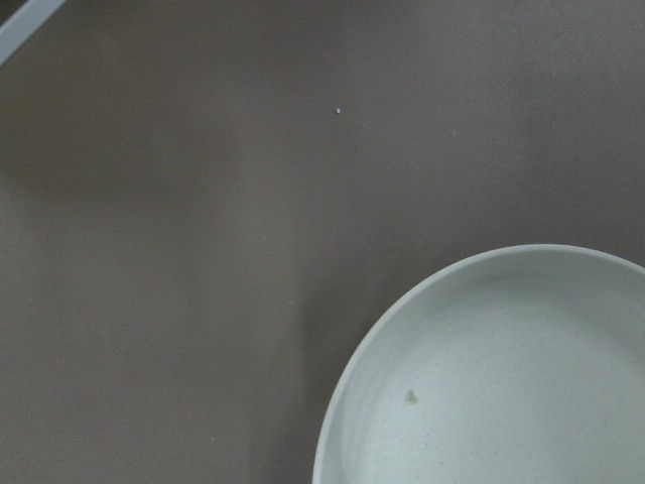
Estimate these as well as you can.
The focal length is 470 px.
depth to the point at (25, 156): 21.6cm
the point at (327, 219) distance from lens: 22.4cm
camera-to-point at (70, 52) distance: 22.7cm
